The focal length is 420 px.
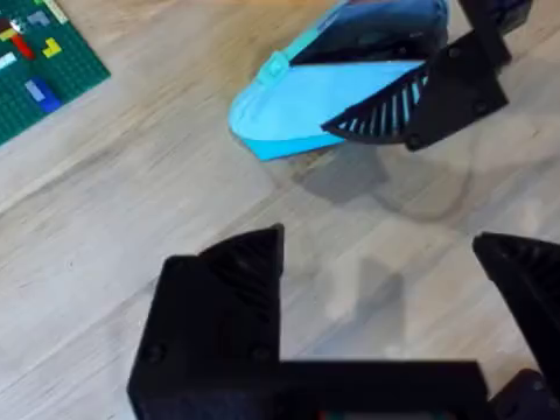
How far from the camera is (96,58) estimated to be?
43.8 centimetres

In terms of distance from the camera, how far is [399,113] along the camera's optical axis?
0.782ft

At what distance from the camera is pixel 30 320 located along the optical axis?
0.385 metres

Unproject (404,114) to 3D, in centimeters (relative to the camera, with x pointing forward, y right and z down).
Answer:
(23.6, 6.9, -5.3)

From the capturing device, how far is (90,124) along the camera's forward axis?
0.427 metres

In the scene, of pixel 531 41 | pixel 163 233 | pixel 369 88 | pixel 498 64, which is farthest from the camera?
pixel 531 41

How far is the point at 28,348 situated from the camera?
38.0 centimetres

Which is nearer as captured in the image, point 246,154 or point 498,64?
point 498,64

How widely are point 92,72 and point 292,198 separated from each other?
239mm

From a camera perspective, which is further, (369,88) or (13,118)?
(13,118)

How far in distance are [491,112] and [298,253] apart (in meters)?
0.240

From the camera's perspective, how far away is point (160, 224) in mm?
411

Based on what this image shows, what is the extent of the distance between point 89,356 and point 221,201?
0.184 metres

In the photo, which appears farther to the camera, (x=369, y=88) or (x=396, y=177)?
(x=396, y=177)

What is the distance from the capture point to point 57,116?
426 mm

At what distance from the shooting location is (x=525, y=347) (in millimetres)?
415

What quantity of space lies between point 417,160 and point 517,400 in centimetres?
25.0

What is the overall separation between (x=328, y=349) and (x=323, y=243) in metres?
0.101

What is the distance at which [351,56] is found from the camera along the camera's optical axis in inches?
16.51

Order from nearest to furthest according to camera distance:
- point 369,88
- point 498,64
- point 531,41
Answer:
1. point 498,64
2. point 369,88
3. point 531,41

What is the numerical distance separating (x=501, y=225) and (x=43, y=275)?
1.481ft

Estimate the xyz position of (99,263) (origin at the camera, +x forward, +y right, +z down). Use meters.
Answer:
(0.400, -0.169, 0.050)

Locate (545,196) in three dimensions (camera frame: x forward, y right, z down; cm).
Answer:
(45.0, 28.2, -1.4)
